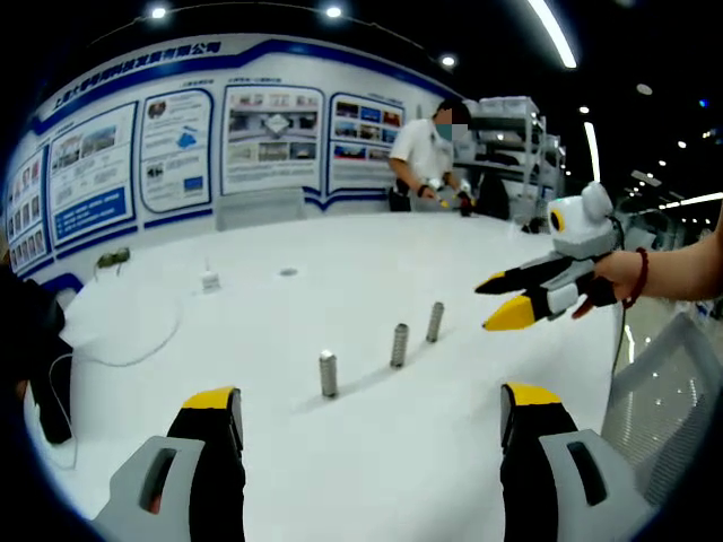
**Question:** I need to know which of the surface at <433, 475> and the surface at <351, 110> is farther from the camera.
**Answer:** I'd go with the surface at <351, 110>.

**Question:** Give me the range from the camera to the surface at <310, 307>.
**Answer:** 0.38 m, roughly.

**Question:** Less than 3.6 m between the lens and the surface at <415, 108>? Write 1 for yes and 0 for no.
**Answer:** 1

